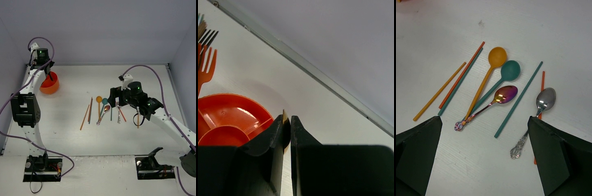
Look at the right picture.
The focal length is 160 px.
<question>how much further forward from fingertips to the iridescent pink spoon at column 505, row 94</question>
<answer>roughly 0.142 m</answer>
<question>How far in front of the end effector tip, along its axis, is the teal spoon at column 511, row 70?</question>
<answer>roughly 0.181 m</answer>
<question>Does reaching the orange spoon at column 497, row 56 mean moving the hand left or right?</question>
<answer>right</answer>
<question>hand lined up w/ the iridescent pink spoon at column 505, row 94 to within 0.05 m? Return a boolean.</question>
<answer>false</answer>
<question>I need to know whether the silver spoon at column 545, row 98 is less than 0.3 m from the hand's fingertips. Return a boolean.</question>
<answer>true</answer>
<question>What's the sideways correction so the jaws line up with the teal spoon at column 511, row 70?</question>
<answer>right by 0.056 m</answer>
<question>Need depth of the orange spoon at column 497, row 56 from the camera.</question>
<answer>roughly 0.350 m</answer>
